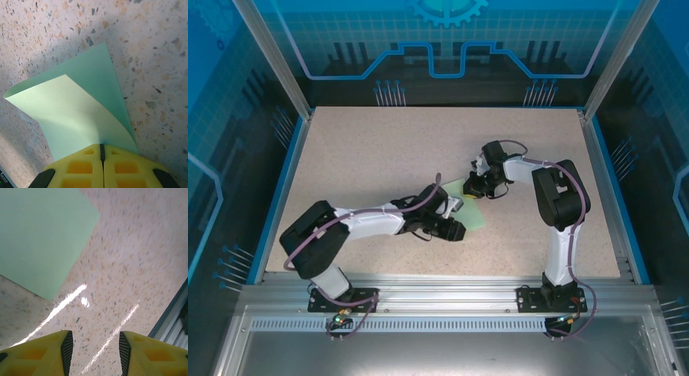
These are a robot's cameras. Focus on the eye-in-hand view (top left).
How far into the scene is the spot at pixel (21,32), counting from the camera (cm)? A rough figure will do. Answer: About 11cm.
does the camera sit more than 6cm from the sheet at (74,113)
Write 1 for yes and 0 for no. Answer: 1
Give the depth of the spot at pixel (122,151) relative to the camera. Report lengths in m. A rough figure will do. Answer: Estimated at 0.08m.
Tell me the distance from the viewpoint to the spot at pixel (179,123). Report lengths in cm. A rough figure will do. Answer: 6cm.
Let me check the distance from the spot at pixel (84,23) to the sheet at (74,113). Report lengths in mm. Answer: Estimated: 52mm.
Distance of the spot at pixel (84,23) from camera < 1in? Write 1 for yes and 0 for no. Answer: 0
